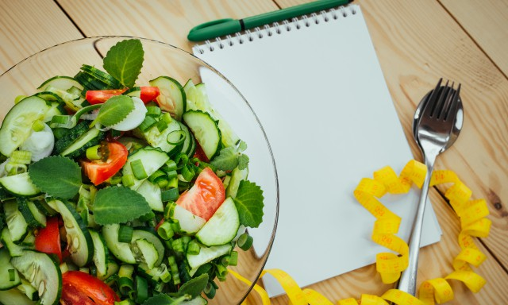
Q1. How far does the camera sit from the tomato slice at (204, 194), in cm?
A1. That's 47.5 centimetres.

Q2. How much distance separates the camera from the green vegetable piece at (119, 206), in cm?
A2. Close to 44.4 centimetres.

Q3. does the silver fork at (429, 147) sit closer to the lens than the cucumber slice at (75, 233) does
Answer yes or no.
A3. No.

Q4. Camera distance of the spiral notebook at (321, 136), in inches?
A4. I'd say 23.6 inches.

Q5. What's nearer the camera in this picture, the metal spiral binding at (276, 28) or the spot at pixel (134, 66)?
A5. I'd say the spot at pixel (134, 66).

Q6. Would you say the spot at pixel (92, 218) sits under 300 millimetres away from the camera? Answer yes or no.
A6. No.

